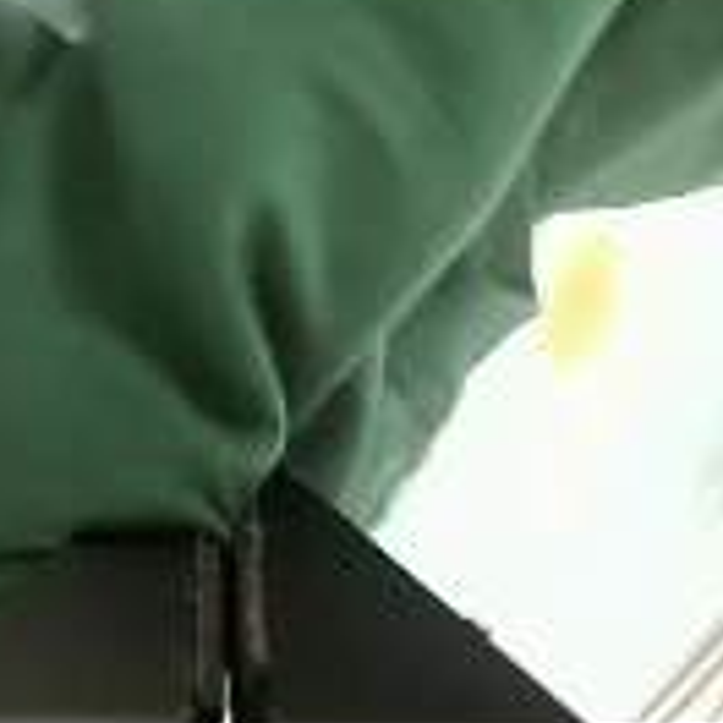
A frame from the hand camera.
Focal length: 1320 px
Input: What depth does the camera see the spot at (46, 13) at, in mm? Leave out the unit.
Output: 210
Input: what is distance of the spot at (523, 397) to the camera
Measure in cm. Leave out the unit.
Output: 36.1
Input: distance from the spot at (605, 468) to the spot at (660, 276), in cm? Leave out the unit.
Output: 6.1
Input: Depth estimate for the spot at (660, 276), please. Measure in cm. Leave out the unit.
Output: 40.3
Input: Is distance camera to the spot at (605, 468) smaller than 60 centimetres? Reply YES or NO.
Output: YES.
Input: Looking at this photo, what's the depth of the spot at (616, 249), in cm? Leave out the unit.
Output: 37.7
